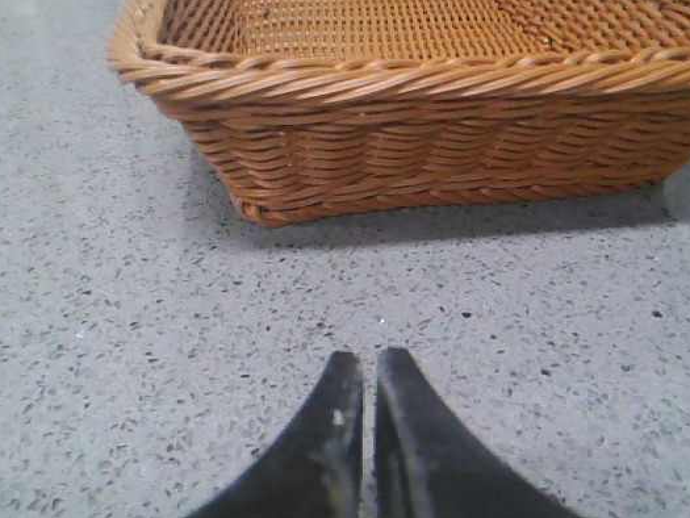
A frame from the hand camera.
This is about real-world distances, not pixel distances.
Find the distance between point (542, 355) and point (618, 489). Answer in a sentence.
=> The real-world distance between point (542, 355) and point (618, 489) is approximately 4.3cm.
Based on this photo, what's the distance between point (69, 260) and point (632, 406)? Answer in a sentence.
=> The direct distance between point (69, 260) and point (632, 406) works out to 17.7cm.
Camera-to-point (515, 247) range? Answer in a sentence.
=> The distance from the camera to point (515, 247) is 22.6cm.
What distance is point (492, 234) from the camera at? Answer in a sentence.
=> The estimated depth of point (492, 234) from the camera is 23.2cm.
How far is point (632, 406) from where the picture was taken? Answer in a sentence.
=> The picture puts point (632, 406) at a depth of 16.9cm.
Give me the depth of point (618, 489). Answer in a sentence.
=> Along the camera's viewing axis, point (618, 489) is 15.0cm out.
